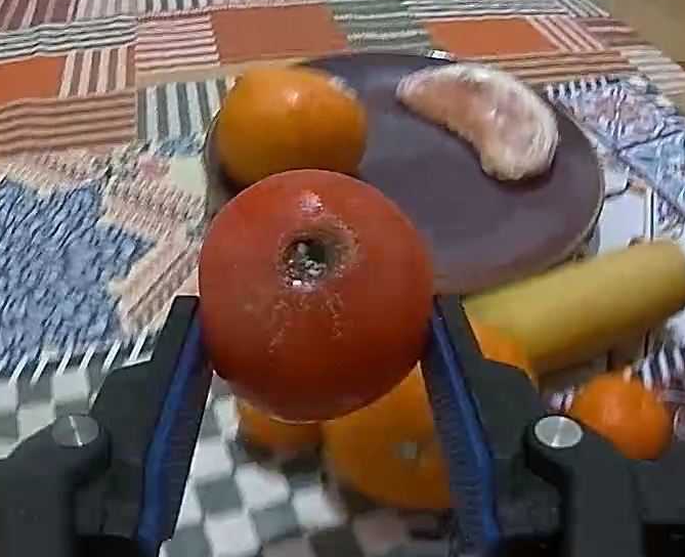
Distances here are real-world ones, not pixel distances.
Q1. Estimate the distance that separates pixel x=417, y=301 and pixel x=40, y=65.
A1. I'd say 808 mm.

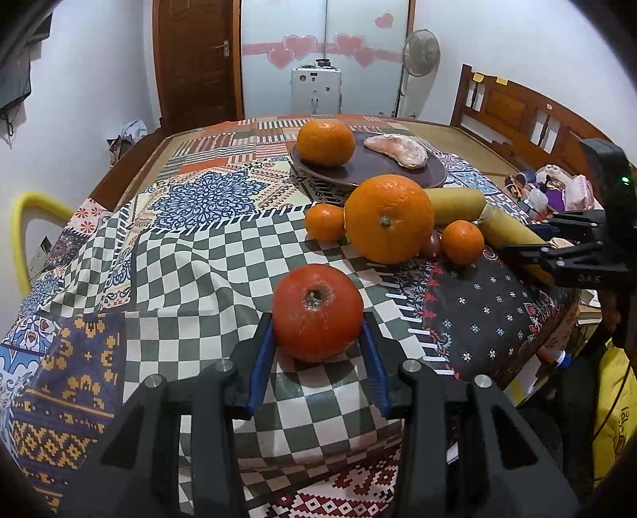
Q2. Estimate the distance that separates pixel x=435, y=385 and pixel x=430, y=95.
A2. I'd say 2263 mm.

